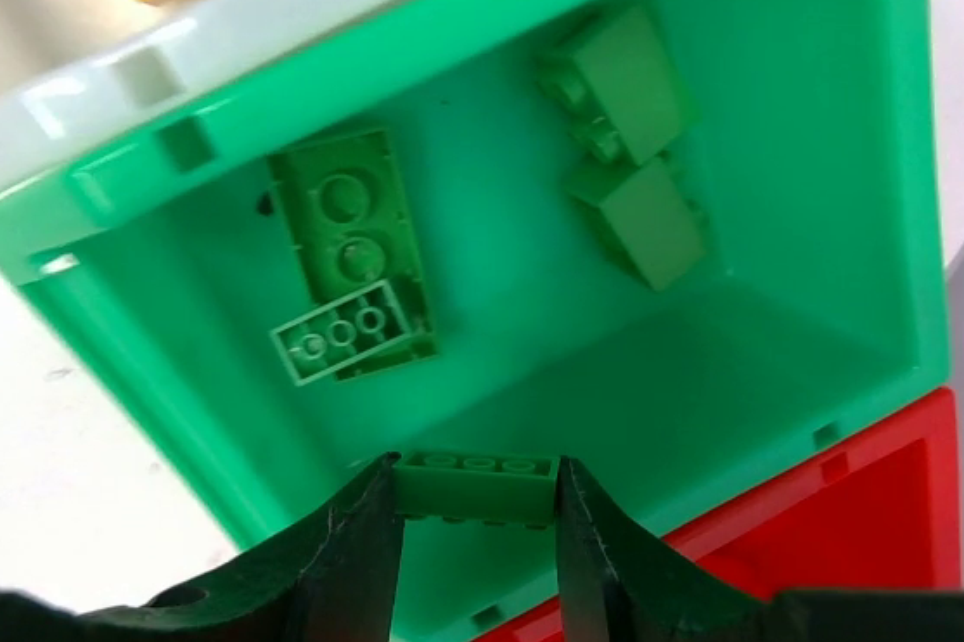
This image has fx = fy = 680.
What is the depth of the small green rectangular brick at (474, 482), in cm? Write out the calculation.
Real span ≈ 1.3 cm
Endpoints: (472, 519), (477, 456)
Span in pixels = sqrt((477 - 472)^2 + (519 - 456)^2) = 63 px
Depth = focal length * real span / span in pixels = 680 * 1.3 / 63 = 14.0 cm
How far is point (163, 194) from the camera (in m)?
0.100
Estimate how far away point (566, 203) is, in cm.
19.6
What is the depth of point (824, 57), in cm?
13.2
